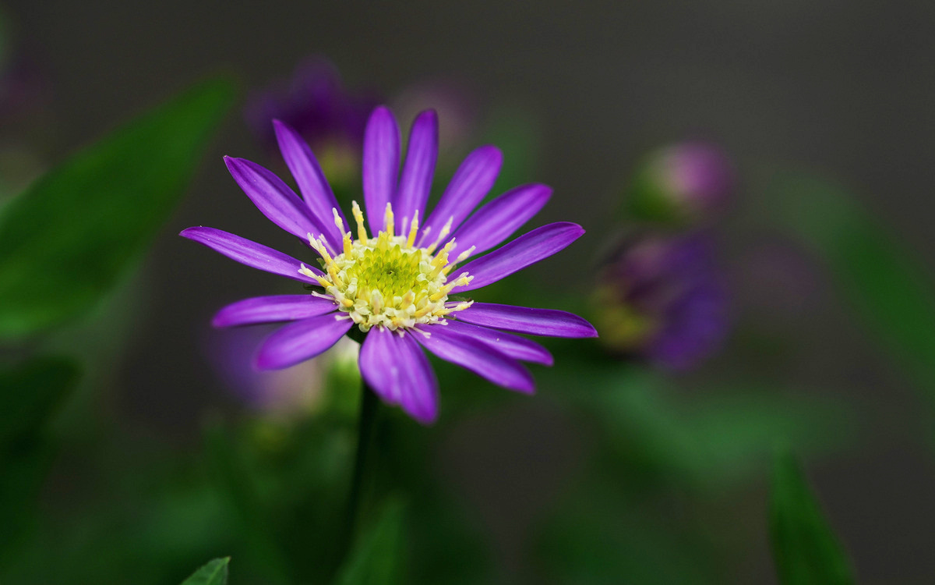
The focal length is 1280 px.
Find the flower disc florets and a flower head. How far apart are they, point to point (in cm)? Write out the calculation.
Flower disc florets: at (389, 275), depth ≈ 10.5 cm
Flower head: at (397, 264), depth ≈ 10.7 cm
Difference in the image plane ≈ 0.1 cm
Depth difference = 10.7 − 10.5 = 0.2 cm
Straight-line distance = √(difference in the image plane² + depth difference²) = √(0.1² + 0.2²) = 0.2 cm
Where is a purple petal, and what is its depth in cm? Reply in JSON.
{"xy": [527, 321], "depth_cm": 9.5}
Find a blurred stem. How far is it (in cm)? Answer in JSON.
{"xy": [360, 463], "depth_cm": 9.7}
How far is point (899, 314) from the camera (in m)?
0.152
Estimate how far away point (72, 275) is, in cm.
10.8
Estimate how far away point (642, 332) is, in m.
0.138
